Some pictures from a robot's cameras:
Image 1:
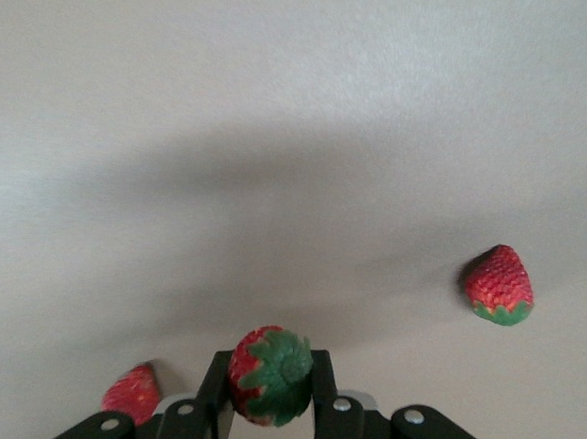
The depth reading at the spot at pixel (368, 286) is 0.224 metres.
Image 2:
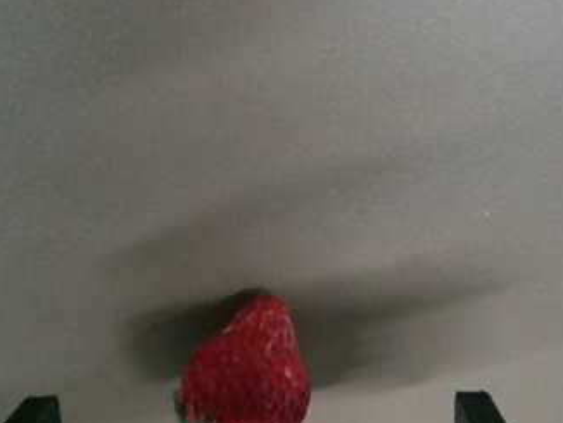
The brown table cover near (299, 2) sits 0.131 metres from the camera.
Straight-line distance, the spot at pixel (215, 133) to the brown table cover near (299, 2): 0.033 metres.
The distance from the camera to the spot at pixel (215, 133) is 0.144 metres.
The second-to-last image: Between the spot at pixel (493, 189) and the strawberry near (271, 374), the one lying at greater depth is the spot at pixel (493, 189).
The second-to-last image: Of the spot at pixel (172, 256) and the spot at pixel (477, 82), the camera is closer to the spot at pixel (477, 82).
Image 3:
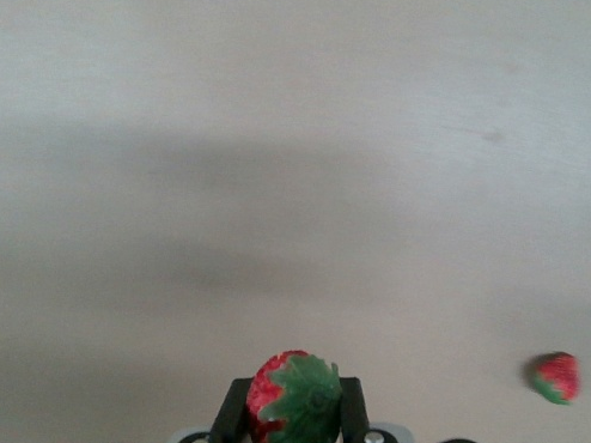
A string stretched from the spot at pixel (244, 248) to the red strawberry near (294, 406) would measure 0.230 metres.
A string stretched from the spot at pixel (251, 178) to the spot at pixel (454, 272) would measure 0.166 metres.
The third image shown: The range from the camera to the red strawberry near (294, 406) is 0.134 metres.
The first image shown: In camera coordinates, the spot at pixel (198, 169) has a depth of 0.213 metres.
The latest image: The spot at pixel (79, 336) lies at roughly 0.392 metres from the camera.
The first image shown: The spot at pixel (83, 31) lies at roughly 0.199 metres from the camera.
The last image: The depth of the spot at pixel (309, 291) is 0.357 metres.
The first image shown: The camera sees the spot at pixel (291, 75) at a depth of 0.199 metres.
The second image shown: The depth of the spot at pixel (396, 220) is 0.158 metres.
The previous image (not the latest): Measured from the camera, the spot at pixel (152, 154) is 0.145 metres away.
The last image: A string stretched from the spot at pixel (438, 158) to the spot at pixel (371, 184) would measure 0.051 metres.
